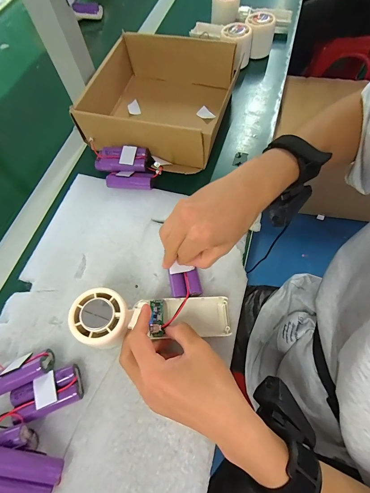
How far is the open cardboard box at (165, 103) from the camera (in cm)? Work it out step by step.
Opposite edges: (71, 107), (212, 149)
Real size ≈ 24.0 cm
Size in the image = √((212 − 71)² + (149 − 107)²) = 147 px
Focal length ≈ 260 px
Depth = focal length × real size / size in the image = 260 × 24.0 / 147 = 42.4 cm
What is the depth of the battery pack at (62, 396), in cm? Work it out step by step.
Opposite edges: (14, 409), (81, 378)
Real size ≈ 7.6 cm
Size in the image = √((81 − 14)² + (409 − 378)²) = 74 px
Depth = focal length × real size / size in the image = 260 × 7.6 / 74 = 26.7 cm
